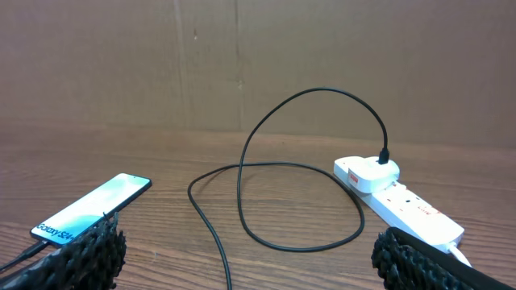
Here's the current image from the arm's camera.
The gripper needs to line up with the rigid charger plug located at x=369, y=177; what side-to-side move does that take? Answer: Right 0.16 m.
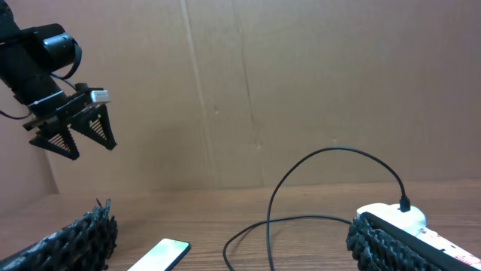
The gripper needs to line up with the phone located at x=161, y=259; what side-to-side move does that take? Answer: Left 0.14 m.
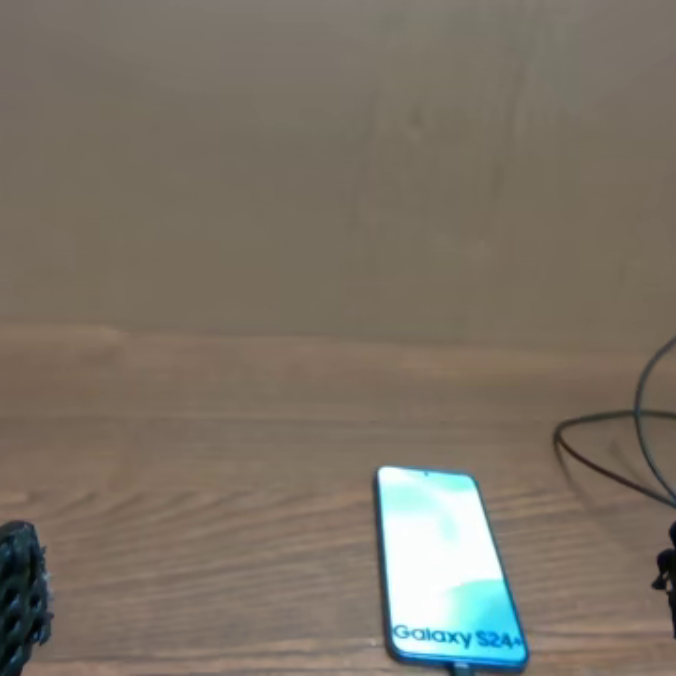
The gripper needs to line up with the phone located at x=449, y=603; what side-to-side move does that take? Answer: Right 0.06 m.
